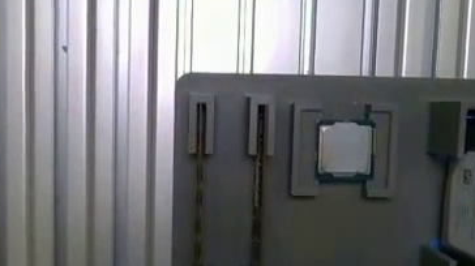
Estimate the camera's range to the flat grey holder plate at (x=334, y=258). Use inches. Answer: ~13.0 in
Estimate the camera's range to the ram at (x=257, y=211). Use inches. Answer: ~12.8 in
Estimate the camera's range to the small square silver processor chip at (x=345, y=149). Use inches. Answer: ~12.3 in
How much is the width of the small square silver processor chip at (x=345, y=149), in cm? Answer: ~3.3 cm
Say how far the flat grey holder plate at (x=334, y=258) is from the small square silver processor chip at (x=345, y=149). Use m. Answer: ~0.072 m
